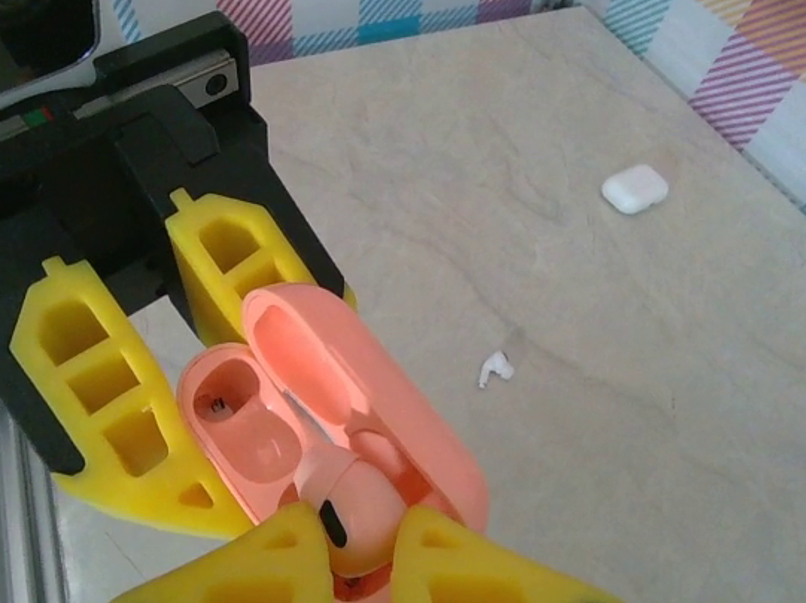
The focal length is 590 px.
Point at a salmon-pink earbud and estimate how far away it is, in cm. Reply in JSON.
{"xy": [361, 508], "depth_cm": 8.7}
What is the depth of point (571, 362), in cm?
46.4
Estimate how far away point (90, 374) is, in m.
0.11
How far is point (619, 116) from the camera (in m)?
0.64
